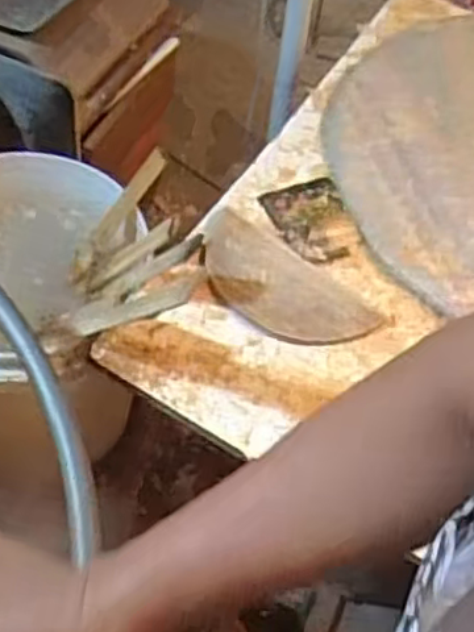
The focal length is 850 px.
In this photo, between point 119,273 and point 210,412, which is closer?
point 210,412

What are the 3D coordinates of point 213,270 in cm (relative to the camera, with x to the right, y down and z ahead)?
(-2.4, -4.9, 87.3)

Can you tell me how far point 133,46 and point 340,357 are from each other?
82.5 centimetres

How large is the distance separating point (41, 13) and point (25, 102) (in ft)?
0.693

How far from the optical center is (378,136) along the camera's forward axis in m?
1.005

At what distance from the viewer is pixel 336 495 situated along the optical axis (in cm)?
39.7

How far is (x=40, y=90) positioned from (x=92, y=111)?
10.1 cm

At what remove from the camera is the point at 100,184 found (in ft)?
3.254

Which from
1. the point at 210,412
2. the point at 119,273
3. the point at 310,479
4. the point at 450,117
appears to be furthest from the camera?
the point at 450,117

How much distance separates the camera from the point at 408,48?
1.140 meters

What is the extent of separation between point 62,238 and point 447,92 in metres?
0.525

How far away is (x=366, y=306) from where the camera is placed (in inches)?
34.07

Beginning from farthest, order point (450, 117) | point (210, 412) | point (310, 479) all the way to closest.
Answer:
1. point (450, 117)
2. point (210, 412)
3. point (310, 479)

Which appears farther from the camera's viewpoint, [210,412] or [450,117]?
[450,117]

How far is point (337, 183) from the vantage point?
96.8 centimetres

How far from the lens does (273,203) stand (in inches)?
37.13

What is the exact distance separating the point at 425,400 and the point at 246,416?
16.05 inches

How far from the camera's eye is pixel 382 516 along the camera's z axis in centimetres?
39.7

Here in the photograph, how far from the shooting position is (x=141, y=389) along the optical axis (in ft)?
2.595

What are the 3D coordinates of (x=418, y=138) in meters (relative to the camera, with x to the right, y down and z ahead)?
(0.217, -0.215, 1.013)

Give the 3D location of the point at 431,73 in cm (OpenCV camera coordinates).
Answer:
(25.8, -32.5, 111.5)

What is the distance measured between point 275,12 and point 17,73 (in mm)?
1388
